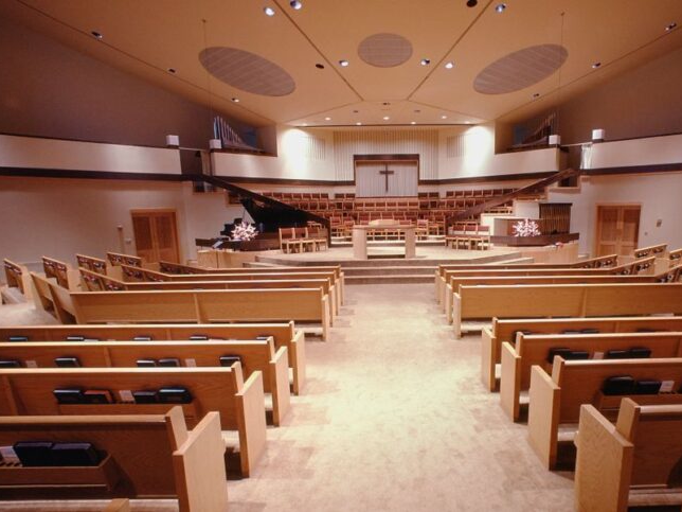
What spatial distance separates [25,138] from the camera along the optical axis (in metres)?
7.50

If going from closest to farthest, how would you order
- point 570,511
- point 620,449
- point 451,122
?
1. point 620,449
2. point 570,511
3. point 451,122

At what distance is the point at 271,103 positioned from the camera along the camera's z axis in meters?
9.52

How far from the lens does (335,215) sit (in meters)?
11.8

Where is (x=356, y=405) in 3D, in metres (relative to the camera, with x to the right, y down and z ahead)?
(0.14, 1.01, 2.39)

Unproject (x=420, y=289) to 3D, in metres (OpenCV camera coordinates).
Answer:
(1.35, 0.55, 5.44)

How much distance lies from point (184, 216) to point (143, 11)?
4.79 m

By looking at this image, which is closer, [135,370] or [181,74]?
[135,370]

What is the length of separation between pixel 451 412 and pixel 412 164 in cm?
1157

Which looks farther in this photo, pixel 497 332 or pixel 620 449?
pixel 497 332

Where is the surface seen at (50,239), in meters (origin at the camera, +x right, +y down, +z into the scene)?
(-5.45, -0.33, 7.97)

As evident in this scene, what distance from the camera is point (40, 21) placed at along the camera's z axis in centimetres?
701

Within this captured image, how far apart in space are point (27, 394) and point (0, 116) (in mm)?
7903

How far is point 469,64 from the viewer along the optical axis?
264 inches

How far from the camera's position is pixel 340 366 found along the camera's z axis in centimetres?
304

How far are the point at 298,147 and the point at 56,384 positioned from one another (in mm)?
11046

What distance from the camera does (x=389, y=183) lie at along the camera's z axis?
42.4 feet

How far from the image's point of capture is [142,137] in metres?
9.58

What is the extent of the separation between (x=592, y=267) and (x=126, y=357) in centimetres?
545

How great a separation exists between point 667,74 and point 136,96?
40.2 ft

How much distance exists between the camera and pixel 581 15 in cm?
485

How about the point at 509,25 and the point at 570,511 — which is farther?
the point at 509,25

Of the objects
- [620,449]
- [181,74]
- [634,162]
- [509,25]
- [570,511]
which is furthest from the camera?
[181,74]
